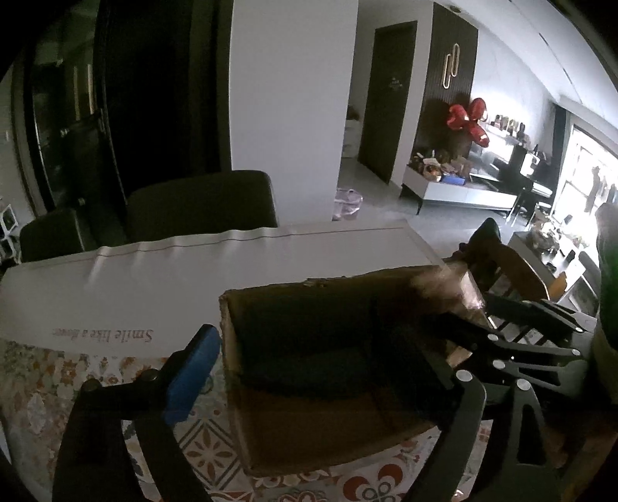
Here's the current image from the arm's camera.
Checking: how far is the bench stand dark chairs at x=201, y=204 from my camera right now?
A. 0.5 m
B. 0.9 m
A.

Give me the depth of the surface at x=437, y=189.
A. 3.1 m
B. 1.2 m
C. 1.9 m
C.

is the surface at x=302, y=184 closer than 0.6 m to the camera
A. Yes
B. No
B.

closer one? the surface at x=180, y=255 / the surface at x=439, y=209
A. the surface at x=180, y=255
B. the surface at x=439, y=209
A.

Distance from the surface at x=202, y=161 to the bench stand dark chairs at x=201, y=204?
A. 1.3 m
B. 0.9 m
B.

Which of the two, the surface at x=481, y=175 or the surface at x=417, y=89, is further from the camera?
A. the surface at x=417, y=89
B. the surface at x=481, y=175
B.

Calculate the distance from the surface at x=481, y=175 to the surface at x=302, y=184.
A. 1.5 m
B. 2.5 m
B.

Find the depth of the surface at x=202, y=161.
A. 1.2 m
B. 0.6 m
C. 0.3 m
A.

